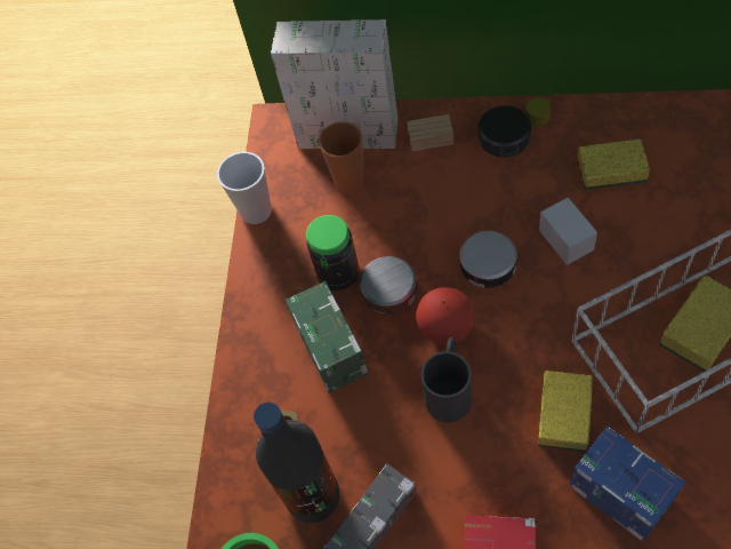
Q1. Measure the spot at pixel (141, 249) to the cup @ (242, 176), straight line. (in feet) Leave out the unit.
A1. 2.9

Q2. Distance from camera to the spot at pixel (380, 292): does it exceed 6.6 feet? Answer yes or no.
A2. no

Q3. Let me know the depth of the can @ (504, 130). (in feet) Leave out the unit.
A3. 4.8

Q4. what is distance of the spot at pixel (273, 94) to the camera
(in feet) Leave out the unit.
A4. 5.6

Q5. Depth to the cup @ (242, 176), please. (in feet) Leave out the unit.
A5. 4.7

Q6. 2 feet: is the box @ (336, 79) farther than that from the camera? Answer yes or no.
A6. yes

